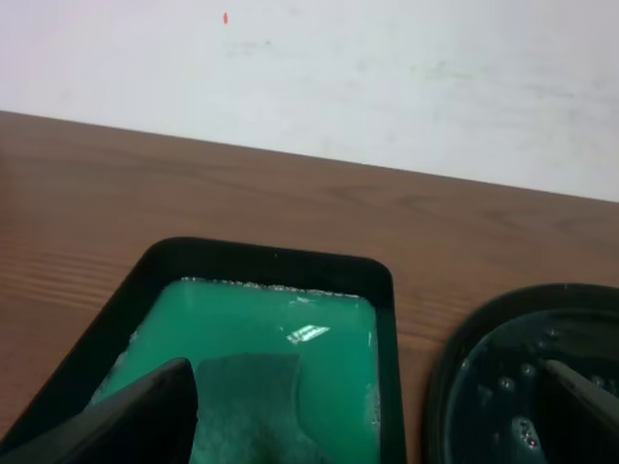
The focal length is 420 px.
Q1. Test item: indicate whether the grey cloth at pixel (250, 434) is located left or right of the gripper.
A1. left

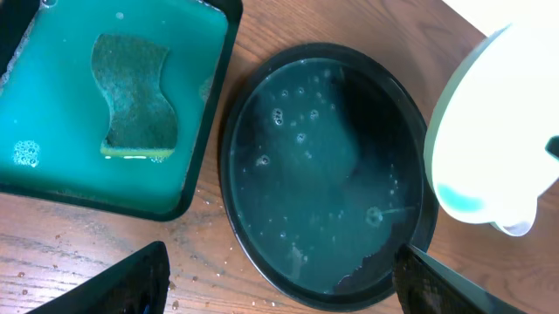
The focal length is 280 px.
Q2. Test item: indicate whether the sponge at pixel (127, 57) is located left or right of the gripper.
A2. left

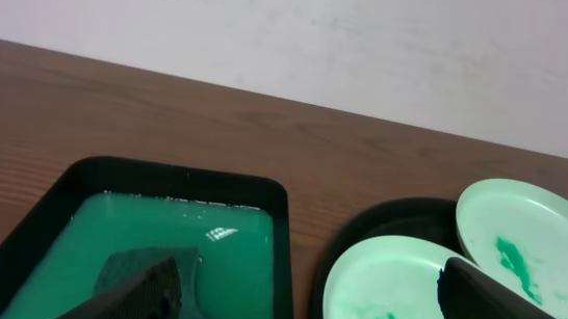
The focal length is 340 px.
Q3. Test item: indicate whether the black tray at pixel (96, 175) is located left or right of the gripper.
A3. left

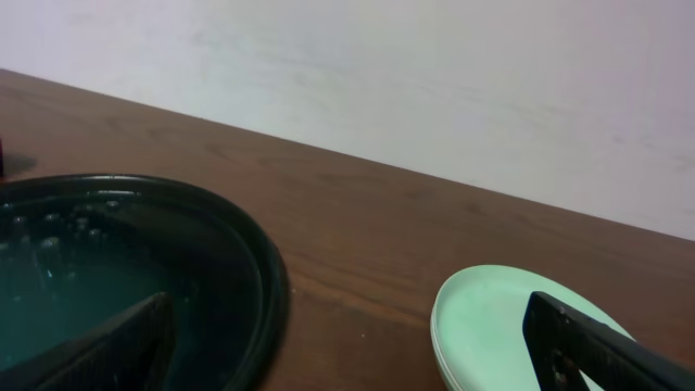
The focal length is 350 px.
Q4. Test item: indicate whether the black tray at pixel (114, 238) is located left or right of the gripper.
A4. left

